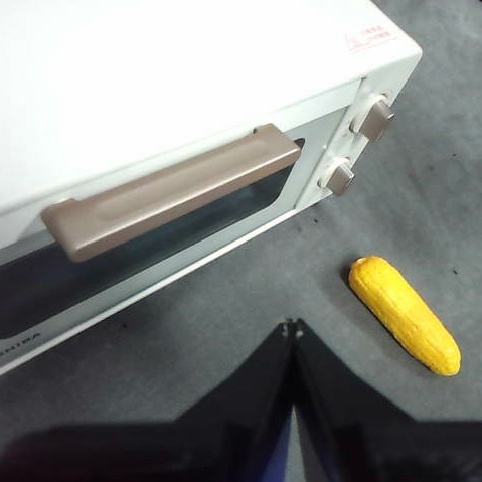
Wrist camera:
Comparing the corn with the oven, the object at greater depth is the corn.
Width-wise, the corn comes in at 45 millimeters.
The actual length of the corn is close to 141 millimeters.
